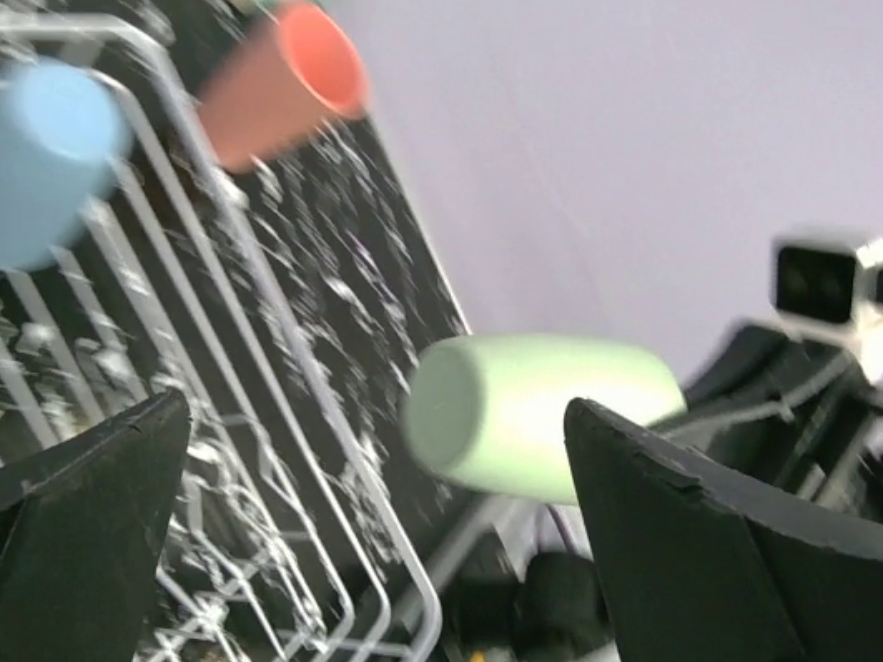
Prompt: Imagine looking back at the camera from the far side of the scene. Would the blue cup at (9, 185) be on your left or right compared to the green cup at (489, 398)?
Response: Right

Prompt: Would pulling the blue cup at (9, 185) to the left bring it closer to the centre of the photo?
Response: No

